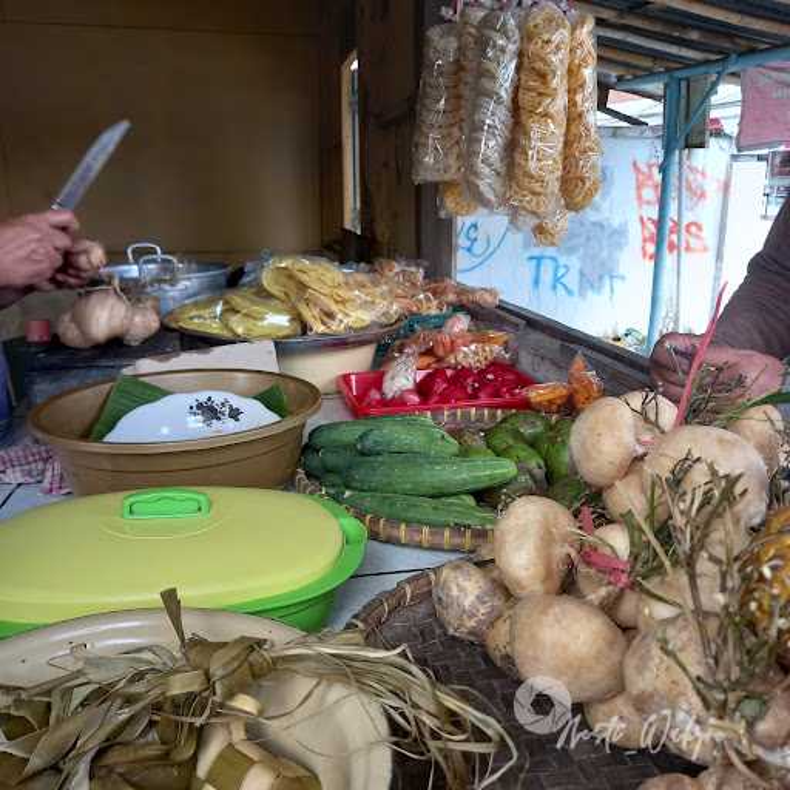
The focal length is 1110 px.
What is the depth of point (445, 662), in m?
1.095
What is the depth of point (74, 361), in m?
1.615
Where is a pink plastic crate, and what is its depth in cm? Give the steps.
Pixel: (377, 378)
Opposite edges: (341, 392), (528, 403)
Size in pixels = sqrt((528 - 341)^2 + (403 - 392)^2) = 187 px
Real size: about 29.0 cm
Depth = focal length * real size / size in pixels = 1110 * 29.0 / 187 = 172.1 cm
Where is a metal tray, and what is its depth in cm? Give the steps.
Pixel: (301, 340)
Opposite edges: (162, 321), (394, 334)
Size in pixels = sqrt((394 - 162)^2 + (334 - 321)^2) = 232 px
Real size: about 36.2 cm
Depth = focal length * real size / size in pixels = 1110 * 36.2 / 232 = 173.2 cm
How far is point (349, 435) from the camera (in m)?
1.446
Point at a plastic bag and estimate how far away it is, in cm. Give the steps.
Pixel: (492, 108)
Opposite edges: (485, 205), (502, 11)
Size in pixels = sqrt((502 - 485)^2 + (205 - 11)^2) = 195 px
Real size: about 30.4 cm
Depth = focal length * real size / size in pixels = 1110 * 30.4 / 195 = 173.0 cm
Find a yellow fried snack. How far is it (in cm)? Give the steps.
Pixel: (540, 111)
Opposite edges: (534, 215), (548, 3)
Size in pixels = sqrt((548 - 534)^2 + (215 - 3)^2) = 212 px
Real size: about 32.5 cm
Depth = focal length * real size / size in pixels = 1110 * 32.5 / 212 = 170.2 cm
